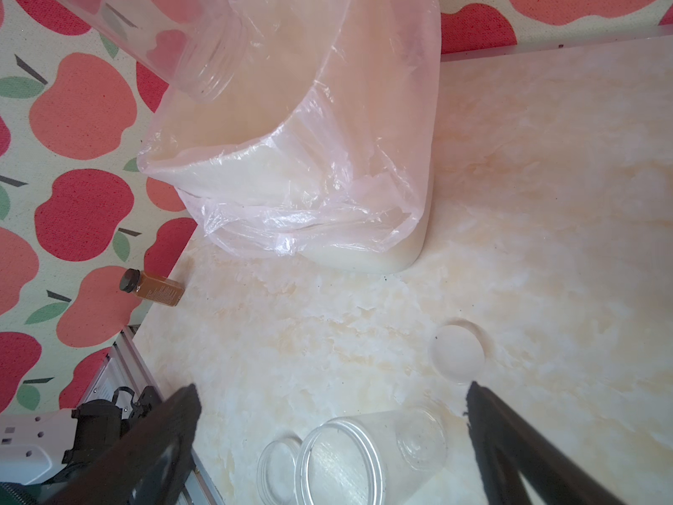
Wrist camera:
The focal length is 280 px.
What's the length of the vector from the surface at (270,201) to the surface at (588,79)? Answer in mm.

413 mm

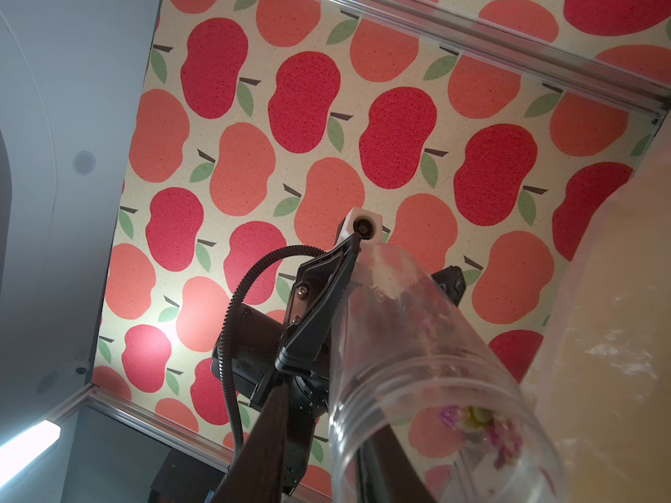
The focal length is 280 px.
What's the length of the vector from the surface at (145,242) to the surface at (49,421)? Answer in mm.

440 mm

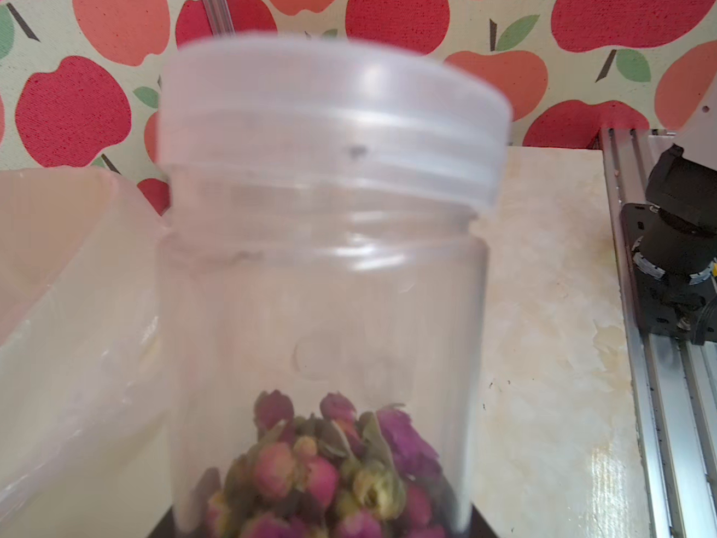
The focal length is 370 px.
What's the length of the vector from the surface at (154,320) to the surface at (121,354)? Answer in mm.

31 mm

